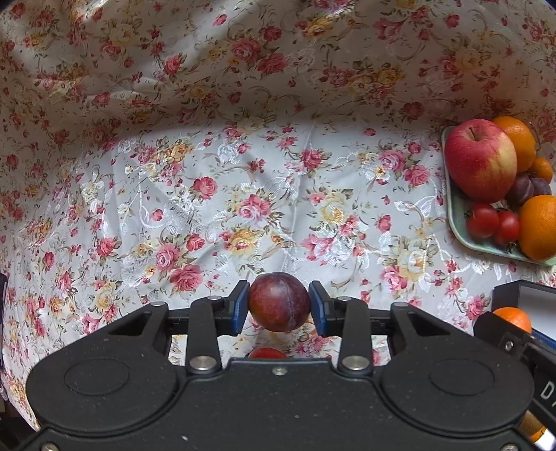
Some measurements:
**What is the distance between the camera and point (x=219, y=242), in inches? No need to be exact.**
9

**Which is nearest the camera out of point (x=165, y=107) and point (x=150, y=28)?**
point (x=150, y=28)

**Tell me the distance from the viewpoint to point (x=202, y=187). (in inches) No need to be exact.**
9

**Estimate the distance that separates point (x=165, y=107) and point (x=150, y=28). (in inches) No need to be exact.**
4

